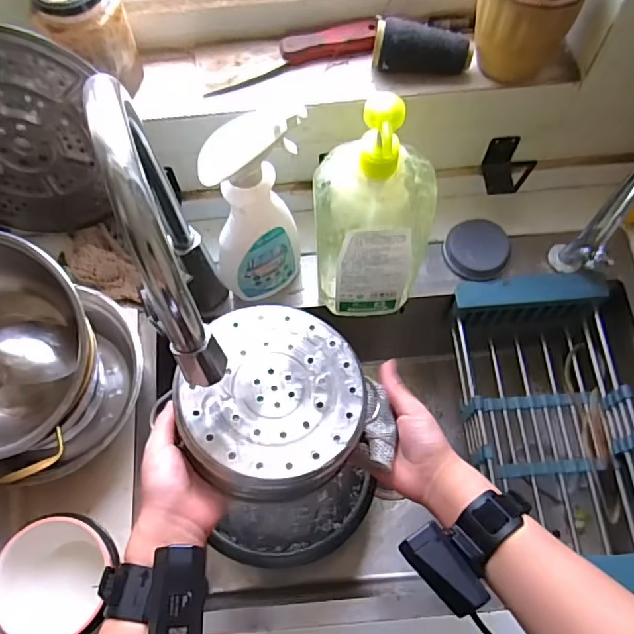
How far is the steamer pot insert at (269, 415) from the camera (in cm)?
44.9
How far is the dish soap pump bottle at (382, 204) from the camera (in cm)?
54.1
